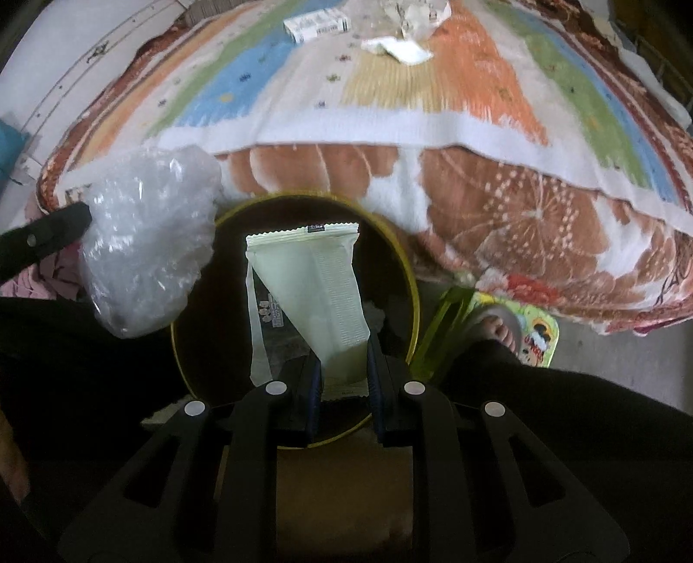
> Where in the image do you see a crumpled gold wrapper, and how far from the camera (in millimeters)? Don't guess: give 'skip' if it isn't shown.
skip
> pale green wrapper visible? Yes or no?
Yes
